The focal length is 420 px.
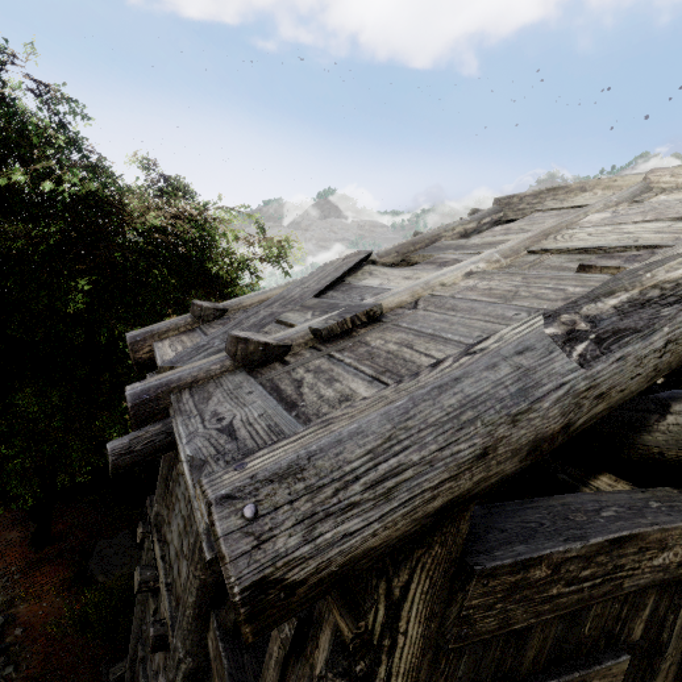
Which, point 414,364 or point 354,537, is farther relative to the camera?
point 414,364

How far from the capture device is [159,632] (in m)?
4.38

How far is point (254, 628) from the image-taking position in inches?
47.5

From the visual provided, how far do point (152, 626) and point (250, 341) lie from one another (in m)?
3.57

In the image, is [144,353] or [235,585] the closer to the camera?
[235,585]

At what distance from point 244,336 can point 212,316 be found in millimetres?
2395

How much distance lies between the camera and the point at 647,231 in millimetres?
3695

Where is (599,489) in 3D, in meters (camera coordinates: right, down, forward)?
(1.99, 1.15, 3.24)

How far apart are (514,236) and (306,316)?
276 cm

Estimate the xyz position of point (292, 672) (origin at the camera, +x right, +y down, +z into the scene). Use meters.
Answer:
(-0.28, 1.91, 2.32)

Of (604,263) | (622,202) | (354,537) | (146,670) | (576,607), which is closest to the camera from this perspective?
(354,537)

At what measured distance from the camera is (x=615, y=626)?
2.55m

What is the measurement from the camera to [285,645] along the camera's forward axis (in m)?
2.25

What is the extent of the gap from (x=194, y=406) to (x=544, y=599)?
2.29m

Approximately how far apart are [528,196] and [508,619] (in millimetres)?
6671

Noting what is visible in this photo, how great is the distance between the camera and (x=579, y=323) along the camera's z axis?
2.00 m

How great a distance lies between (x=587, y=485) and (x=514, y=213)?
17.0ft

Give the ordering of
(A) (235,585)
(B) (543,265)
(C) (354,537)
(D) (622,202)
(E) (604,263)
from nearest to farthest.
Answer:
1. (A) (235,585)
2. (C) (354,537)
3. (E) (604,263)
4. (B) (543,265)
5. (D) (622,202)

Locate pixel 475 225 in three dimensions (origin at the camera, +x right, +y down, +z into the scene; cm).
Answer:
(225, -191, 724)

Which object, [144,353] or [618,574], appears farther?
[144,353]

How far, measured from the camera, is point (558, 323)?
2.02 metres

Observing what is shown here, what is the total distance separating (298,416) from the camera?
2413mm

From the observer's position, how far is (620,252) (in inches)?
142
